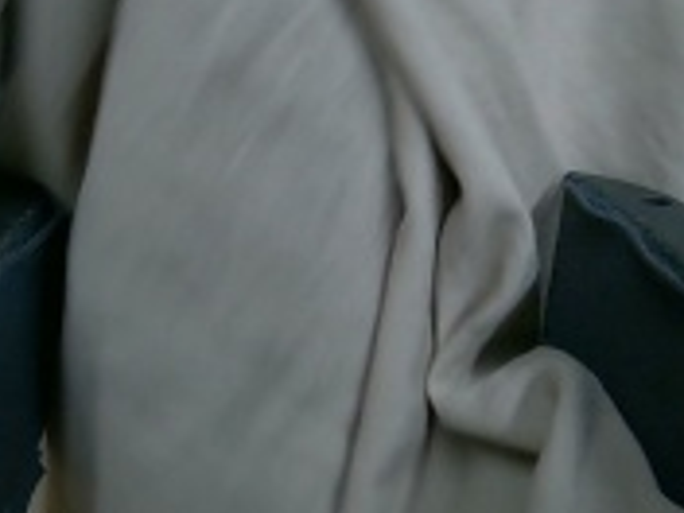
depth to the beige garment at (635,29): 4.9 in
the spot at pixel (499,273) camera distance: 4.1 in
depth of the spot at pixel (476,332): 4.0 in
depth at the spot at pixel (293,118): 4.0 in
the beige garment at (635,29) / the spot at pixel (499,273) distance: 1.8 in
